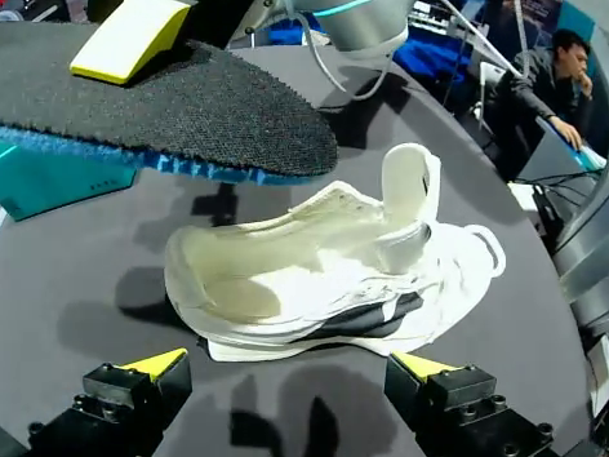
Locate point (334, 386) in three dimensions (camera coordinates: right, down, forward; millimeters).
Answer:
(26, 133, 203)

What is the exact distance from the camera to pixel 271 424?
7.11 inches

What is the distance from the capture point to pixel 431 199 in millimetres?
112

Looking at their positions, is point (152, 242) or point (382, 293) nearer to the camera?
point (382, 293)

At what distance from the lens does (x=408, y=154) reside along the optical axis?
0.426 ft

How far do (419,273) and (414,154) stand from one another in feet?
0.262

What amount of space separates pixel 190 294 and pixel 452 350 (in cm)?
24.1

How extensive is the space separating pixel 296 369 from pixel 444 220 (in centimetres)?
25.5

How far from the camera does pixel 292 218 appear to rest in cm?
18.8

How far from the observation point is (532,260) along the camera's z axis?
0.291 m

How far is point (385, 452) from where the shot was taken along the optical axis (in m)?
0.165

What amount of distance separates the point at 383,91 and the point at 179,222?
1.654 ft

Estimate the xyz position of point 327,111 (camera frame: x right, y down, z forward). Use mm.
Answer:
(40, -210, 459)

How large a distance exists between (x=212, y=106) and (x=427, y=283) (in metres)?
0.172

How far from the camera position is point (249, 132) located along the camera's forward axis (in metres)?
0.073

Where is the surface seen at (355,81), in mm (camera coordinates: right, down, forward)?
(116, -340, 558)

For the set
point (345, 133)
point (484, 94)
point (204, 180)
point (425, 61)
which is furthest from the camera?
point (425, 61)

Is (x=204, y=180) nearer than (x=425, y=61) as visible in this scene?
Yes

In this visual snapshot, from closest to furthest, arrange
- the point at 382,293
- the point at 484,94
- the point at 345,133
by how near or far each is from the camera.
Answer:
the point at 382,293, the point at 345,133, the point at 484,94

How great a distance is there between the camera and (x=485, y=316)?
0.242 m

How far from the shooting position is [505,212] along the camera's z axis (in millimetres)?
342

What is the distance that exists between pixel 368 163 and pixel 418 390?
0.341 metres

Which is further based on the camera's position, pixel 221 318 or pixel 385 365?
pixel 385 365
